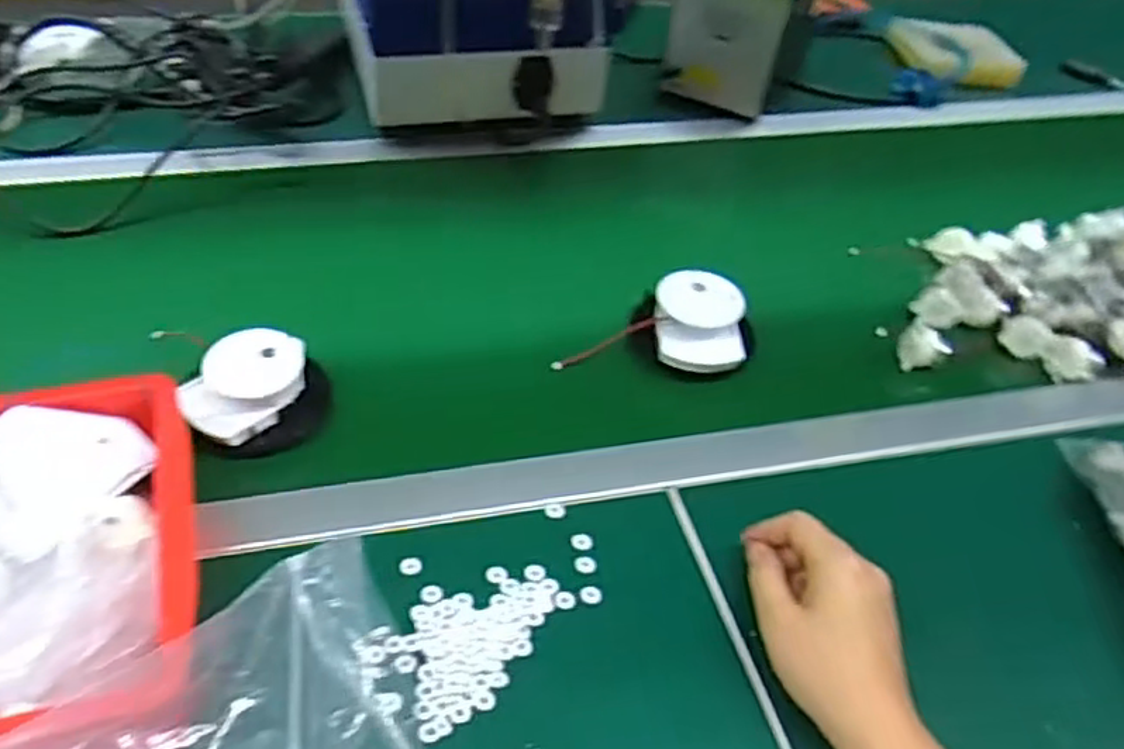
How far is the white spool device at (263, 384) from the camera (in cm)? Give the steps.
Endpoints: (176, 394), (331, 394)
Real size ≈ 10.7 cm
Apparent size = 331 − 176 = 155 px
Focal length ≈ 870 px
Depth = focal length × real size / apparent size = 870 × 10.7 / 155 = 60.1 cm
